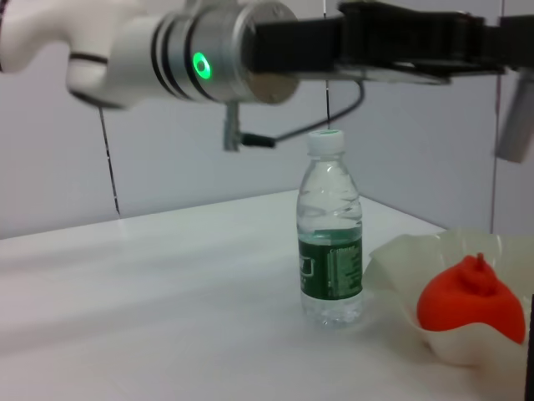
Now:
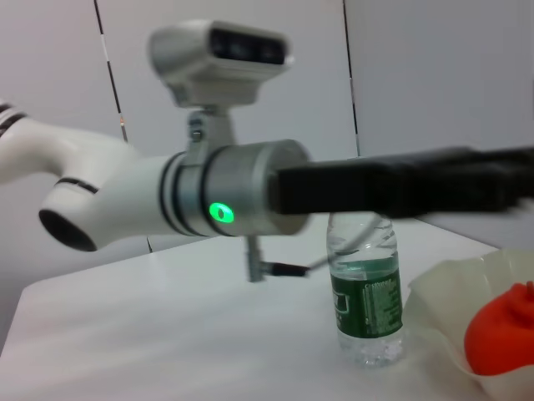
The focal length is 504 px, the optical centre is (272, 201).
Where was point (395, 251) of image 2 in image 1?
[359, 221]
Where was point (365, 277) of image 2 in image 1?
[330, 243]
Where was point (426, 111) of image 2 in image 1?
[396, 98]
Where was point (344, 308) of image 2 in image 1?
[309, 271]
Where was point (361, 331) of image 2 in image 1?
[323, 293]
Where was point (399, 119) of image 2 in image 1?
[369, 104]
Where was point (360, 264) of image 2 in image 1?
[327, 232]
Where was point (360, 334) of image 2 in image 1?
[322, 296]
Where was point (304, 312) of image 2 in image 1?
[270, 279]
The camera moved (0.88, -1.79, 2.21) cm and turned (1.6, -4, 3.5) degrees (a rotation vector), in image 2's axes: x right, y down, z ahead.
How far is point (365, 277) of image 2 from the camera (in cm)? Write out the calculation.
In image 1: (330, 243)
Lens distortion: small
Without the rotation = (330, 243) rotated by (-1.6, 4, -3.5) degrees = (369, 253)
Shift in y = 253 − 277 = -24 px
Pixels from centre = 253 − 201 = 52 px
Depth = (focal length × move down − pixels from centre × move ahead) ÷ shift = (504 × (-1.79) − 52 × 2.21) ÷ (-24) = (-902.16 − 114.92) ÷ (-24) = -1017.08 ÷ (-24) = 42.4 cm
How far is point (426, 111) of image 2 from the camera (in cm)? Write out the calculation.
In image 1: (396, 98)
Lens distortion: small
Without the rotation = (396, 98) rotated by (-1.6, 4, -3.5) degrees = (427, 102)
Shift in y = 102 − 111 = -9 px, too small to triangulate
Depth ≈ 72.6 cm
